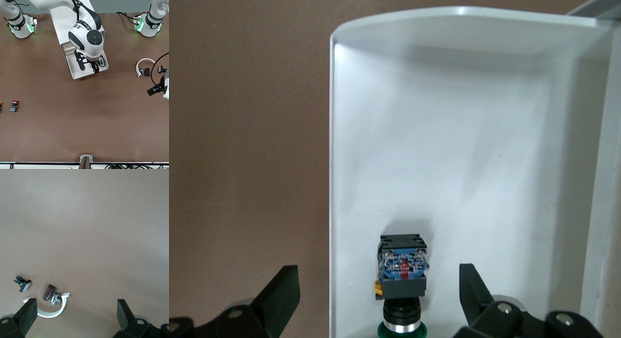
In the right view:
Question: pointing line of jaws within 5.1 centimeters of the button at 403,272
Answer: Yes

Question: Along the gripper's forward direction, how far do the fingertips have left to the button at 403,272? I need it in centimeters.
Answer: About 2.8 centimeters

